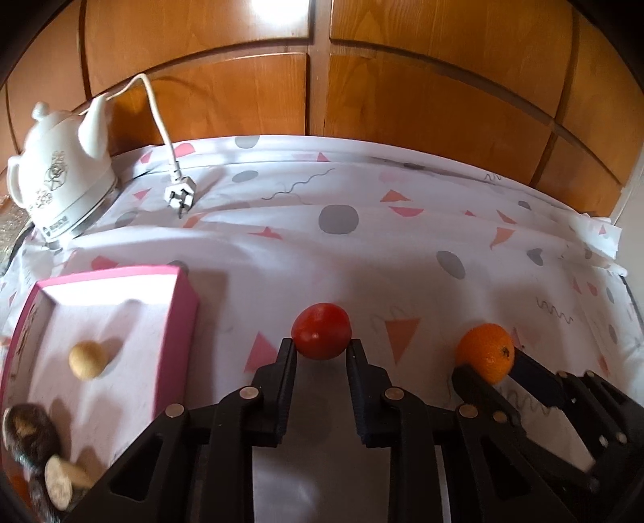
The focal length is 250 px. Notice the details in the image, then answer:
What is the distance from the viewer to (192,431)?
0.204 ft

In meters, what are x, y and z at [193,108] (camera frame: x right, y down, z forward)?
(-0.174, -0.238, 0.246)

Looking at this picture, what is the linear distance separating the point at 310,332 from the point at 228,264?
0.09 meters

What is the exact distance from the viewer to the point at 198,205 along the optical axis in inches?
8.68

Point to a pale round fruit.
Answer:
[87,359]

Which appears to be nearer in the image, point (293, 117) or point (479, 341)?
point (479, 341)

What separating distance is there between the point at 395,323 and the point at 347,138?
241 mm

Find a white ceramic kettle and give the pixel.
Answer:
[59, 178]

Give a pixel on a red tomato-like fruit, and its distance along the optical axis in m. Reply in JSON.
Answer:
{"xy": [322, 331], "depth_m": 0.113}

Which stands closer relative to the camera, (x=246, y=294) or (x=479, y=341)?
(x=479, y=341)

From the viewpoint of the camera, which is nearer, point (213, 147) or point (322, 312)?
point (322, 312)

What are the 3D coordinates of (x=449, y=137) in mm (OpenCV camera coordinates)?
(182, -201, 271)

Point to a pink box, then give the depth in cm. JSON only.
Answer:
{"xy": [183, 306], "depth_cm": 12.2}

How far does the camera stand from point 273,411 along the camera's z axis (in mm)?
73

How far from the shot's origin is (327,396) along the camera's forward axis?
0.12m

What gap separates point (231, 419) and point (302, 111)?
12.93 inches

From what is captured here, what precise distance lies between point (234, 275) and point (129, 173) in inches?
11.55

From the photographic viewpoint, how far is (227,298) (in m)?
0.15

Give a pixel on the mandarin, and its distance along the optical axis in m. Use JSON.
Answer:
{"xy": [486, 353], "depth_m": 0.112}

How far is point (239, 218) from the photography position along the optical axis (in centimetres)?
19.4

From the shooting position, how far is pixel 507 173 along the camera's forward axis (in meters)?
0.29

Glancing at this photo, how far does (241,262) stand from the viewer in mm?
170
